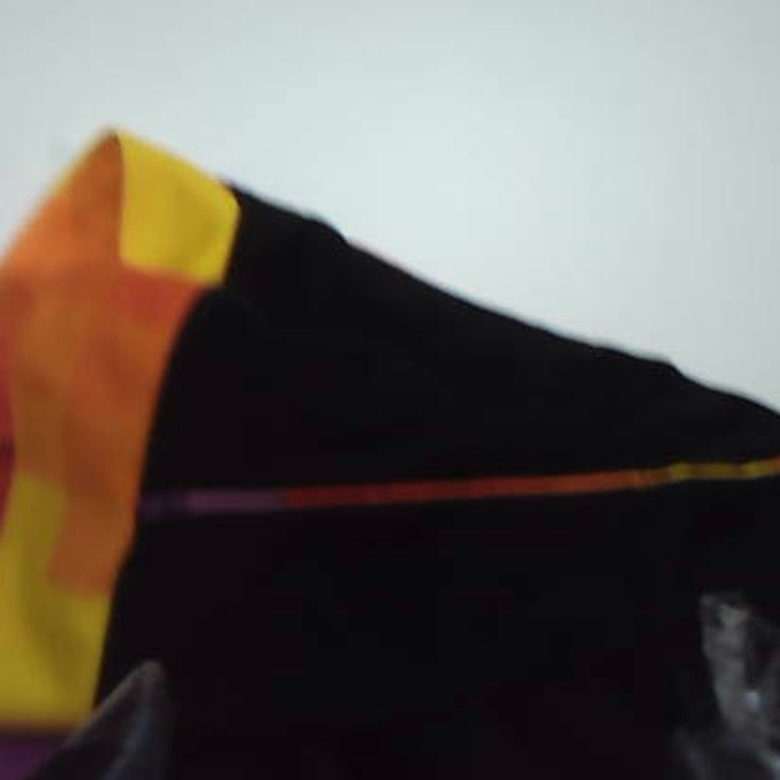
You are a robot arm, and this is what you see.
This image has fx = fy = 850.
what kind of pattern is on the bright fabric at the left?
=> blocky color patches
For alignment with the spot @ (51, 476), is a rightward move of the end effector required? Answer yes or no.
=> no
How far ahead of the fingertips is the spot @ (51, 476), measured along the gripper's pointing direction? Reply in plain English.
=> About 3.6 inches along the axis.
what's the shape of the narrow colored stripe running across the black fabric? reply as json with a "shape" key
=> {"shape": "long thin line"}
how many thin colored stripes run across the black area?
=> just one
